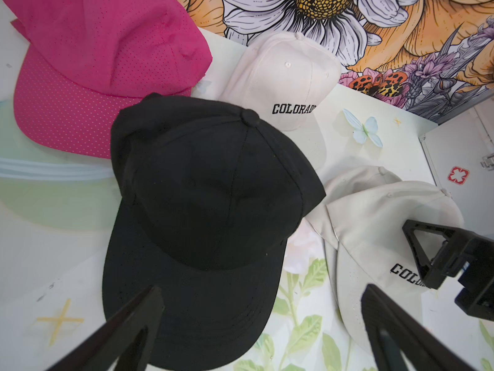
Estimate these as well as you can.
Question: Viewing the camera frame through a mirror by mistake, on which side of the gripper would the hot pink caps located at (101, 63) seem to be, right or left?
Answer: right

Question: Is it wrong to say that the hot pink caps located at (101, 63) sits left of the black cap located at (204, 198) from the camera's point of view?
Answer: no

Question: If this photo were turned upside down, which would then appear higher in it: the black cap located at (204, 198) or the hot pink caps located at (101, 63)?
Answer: the black cap

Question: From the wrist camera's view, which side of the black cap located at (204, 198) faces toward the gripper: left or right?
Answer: right

